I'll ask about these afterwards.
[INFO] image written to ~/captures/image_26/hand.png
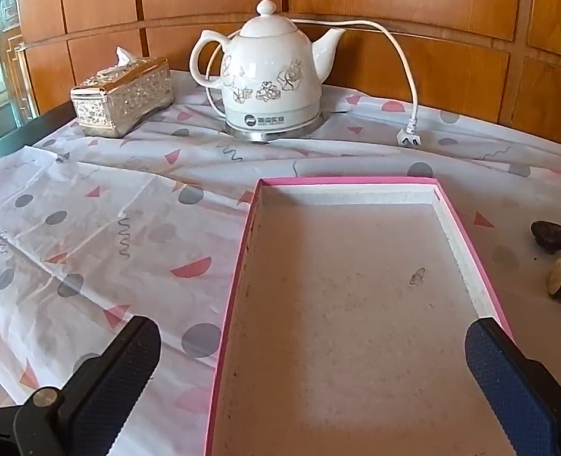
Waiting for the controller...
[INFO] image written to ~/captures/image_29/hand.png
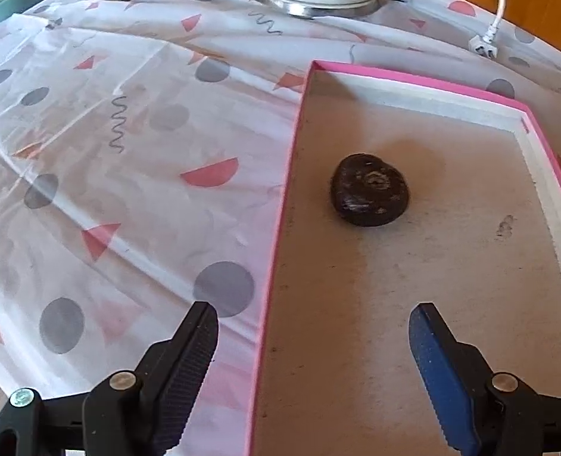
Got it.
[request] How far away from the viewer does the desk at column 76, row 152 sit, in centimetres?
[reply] Around 23.8 cm.
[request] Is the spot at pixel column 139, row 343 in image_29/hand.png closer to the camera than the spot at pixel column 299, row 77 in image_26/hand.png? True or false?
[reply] True.
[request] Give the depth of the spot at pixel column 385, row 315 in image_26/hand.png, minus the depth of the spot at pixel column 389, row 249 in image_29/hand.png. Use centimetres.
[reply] 6.6 cm.
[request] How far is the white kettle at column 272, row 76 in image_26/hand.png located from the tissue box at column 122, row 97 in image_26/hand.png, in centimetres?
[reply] Around 28.0 cm.
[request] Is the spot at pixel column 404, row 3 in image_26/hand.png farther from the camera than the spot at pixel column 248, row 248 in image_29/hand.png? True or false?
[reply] True.
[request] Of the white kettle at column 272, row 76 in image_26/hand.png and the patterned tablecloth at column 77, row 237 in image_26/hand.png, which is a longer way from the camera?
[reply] The white kettle.
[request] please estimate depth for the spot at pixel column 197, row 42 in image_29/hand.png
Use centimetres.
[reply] Around 31.9 cm.
